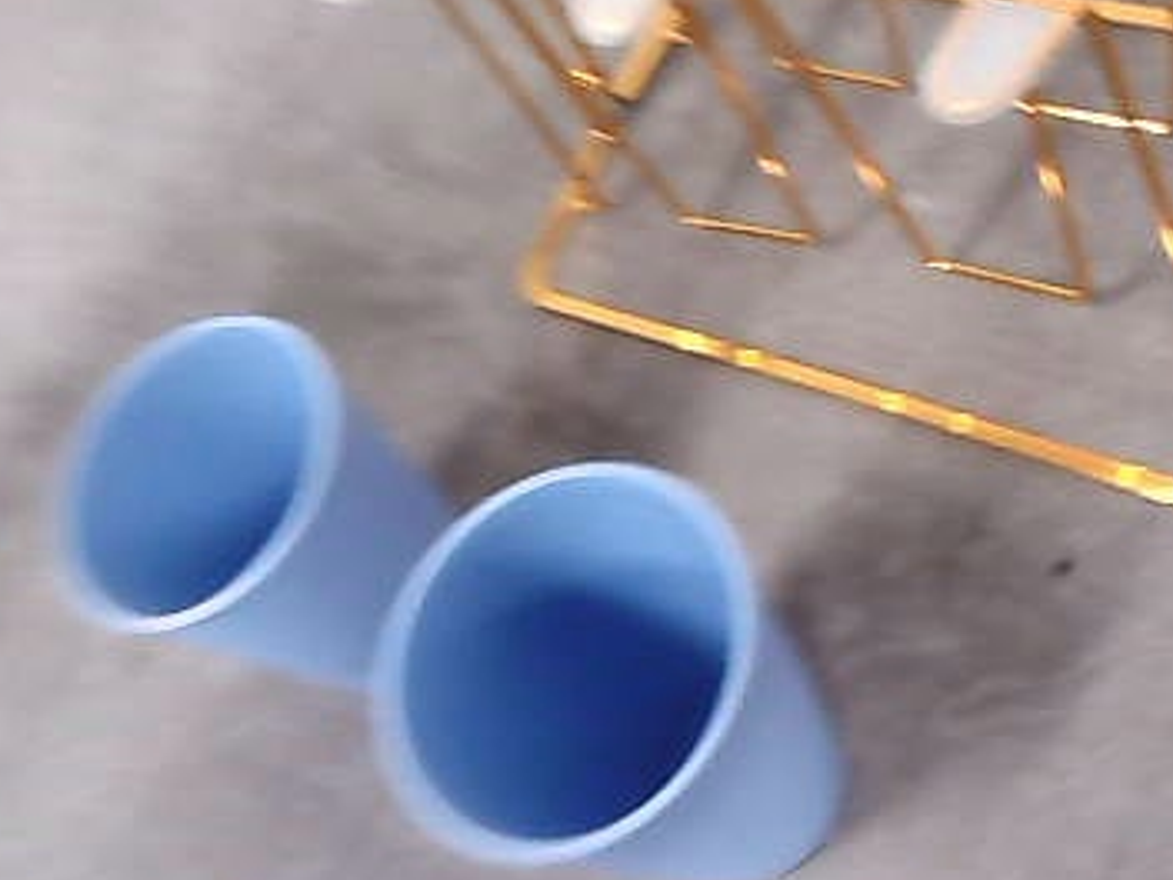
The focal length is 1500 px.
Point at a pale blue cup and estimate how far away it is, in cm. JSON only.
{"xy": [588, 691], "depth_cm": 37.9}
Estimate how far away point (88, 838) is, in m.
0.48
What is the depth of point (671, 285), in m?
0.45
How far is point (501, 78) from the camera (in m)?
0.46
